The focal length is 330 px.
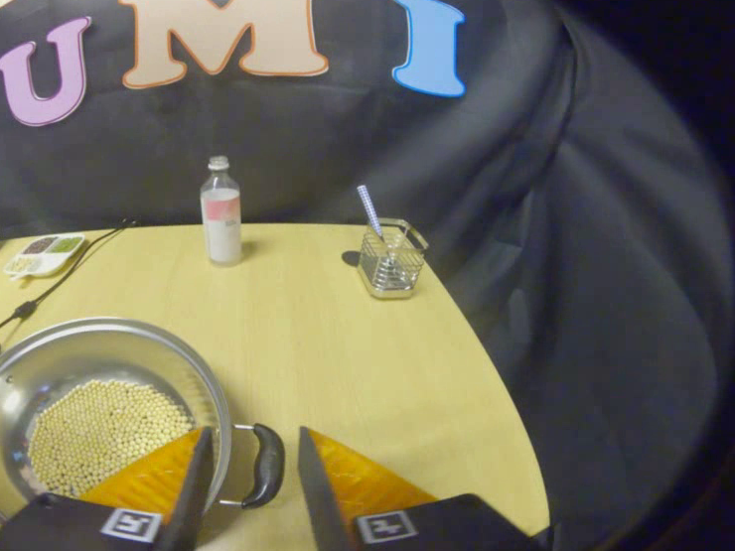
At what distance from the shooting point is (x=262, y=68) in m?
0.423

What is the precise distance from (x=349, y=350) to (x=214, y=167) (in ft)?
1.142

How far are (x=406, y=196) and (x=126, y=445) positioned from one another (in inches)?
26.40

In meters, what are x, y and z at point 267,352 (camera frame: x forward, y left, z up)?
(0.346, 0.113, -0.102)

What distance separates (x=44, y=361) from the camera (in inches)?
7.21

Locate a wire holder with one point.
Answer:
(389, 260)

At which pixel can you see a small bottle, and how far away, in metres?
(221,210), 0.424 metres

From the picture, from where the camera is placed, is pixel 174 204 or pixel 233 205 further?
pixel 174 204

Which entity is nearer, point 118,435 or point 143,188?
point 118,435

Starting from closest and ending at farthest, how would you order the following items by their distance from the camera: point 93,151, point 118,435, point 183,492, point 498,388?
point 183,492 → point 118,435 → point 498,388 → point 93,151

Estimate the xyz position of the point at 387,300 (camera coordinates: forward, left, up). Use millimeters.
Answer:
(480, -31, -41)

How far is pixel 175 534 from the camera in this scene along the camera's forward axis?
1.72 inches

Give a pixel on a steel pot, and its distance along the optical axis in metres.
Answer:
(22, 404), 0.149 metres

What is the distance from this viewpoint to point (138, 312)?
349 mm

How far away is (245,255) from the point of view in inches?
20.39

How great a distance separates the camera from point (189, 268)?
1.496 feet

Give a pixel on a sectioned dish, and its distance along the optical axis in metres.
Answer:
(47, 255), 0.366 metres

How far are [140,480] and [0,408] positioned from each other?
28.4 cm

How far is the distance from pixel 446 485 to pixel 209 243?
0.492 metres

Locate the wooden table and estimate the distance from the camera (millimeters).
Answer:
[379,374], 353 millimeters

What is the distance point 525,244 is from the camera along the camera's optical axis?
2.514ft

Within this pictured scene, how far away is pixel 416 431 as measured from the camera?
29.6cm
